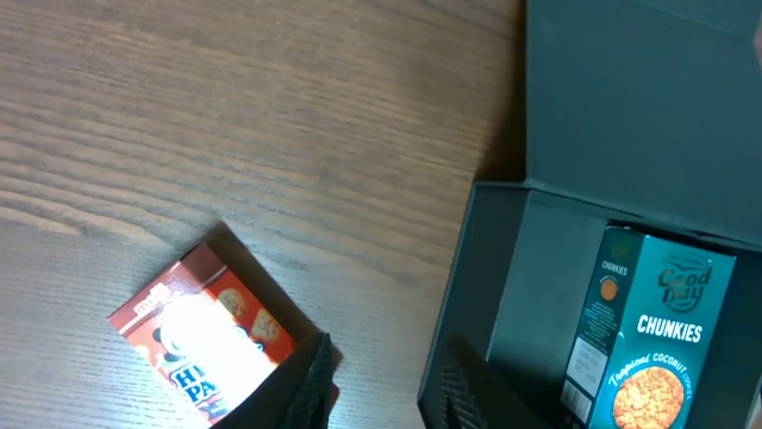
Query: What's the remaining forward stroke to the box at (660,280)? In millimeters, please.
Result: 154 millimeters
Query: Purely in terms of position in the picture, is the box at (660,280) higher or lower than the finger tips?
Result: higher
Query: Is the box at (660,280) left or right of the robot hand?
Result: right
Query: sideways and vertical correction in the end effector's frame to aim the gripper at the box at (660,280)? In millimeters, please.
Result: right by 197 millimeters and down by 89 millimeters
